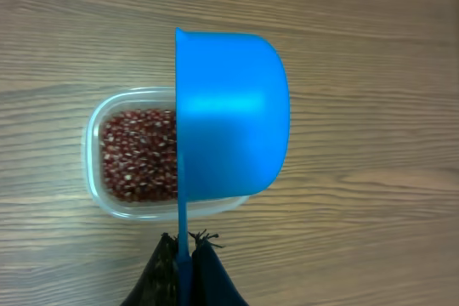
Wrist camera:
Find: distance between gripper tips and the blue bowl located at (231, 81).
Around 6.2 centimeters.
